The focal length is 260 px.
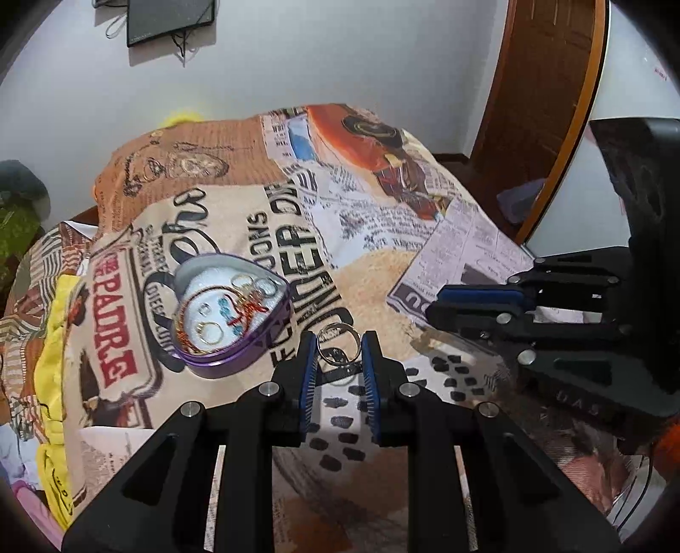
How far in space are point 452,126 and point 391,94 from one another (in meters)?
0.687

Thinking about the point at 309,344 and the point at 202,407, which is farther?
the point at 309,344

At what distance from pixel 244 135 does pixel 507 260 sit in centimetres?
61.8

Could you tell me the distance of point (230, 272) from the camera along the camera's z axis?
0.213m

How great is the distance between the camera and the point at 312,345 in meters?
0.110

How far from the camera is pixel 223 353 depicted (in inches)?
6.27

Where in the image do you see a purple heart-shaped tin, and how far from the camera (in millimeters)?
[232,313], 188 millimeters

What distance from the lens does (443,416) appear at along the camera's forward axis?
65mm

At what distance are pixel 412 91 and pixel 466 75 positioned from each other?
545 millimetres

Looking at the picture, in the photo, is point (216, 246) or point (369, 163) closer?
point (216, 246)

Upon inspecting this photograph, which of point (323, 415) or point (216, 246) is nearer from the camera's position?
point (323, 415)

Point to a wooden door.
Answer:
(540, 106)

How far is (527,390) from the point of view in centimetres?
7.4

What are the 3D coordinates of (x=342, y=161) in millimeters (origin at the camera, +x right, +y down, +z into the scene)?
(3, -254, 548)

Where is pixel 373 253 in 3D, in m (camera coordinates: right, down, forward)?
(0.031, -0.019, 0.243)

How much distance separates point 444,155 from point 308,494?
90.04 inches

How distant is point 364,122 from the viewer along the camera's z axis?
604mm

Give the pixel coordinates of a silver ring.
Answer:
[338,340]

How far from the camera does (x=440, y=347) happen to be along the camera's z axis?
0.176 meters

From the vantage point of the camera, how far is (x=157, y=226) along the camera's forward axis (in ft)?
0.960

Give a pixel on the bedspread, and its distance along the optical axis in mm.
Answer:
(383, 238), 261 mm
